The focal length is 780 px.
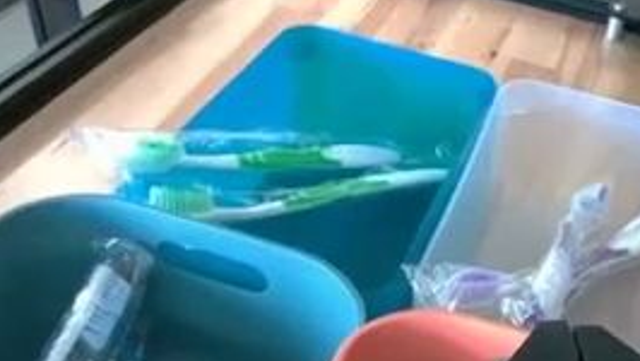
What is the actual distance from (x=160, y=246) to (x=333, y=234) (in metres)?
0.11

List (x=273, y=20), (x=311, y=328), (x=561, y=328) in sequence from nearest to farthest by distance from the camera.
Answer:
(x=561, y=328)
(x=311, y=328)
(x=273, y=20)

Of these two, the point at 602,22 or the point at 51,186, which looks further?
the point at 602,22

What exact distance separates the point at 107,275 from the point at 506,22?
402 mm

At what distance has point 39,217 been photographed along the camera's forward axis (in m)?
0.32

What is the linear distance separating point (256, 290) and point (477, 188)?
0.436 ft

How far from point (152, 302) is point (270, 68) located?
16.0 cm

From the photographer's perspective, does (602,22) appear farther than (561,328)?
Yes

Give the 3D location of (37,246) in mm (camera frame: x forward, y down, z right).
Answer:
(326, 26, -104)

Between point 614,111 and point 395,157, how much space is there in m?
0.13

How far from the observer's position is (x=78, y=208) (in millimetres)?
326

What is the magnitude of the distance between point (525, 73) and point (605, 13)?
0.12 m

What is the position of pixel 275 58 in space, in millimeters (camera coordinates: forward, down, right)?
(453, -67, -22)

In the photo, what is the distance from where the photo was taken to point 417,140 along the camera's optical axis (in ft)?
1.52

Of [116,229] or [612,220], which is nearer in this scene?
[116,229]

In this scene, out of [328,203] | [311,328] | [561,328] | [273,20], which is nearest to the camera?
[561,328]

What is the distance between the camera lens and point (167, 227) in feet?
1.05

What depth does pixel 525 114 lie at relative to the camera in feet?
1.40

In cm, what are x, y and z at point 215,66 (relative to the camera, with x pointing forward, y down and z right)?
(55.4, -7.5, -6.6)

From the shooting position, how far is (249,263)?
12.30 inches

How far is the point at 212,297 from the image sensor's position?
1.079 ft

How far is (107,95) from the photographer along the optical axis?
20.56 inches

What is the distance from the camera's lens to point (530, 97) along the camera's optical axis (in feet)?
1.38
